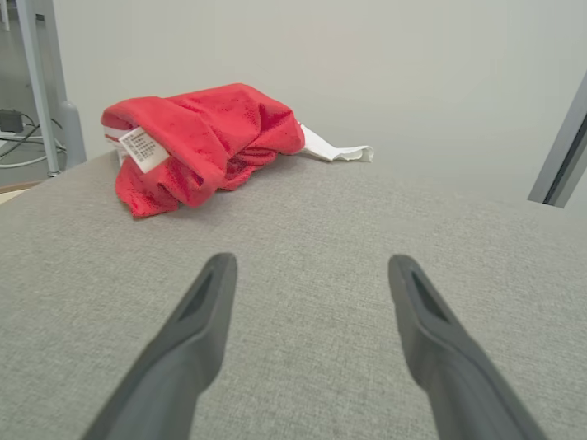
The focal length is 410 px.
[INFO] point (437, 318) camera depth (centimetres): 8.0
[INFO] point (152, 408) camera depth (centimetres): 6.6
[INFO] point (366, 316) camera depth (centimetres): 24.6
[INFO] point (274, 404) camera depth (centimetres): 19.5
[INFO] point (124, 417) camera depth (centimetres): 6.3
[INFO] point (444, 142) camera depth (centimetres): 73.2
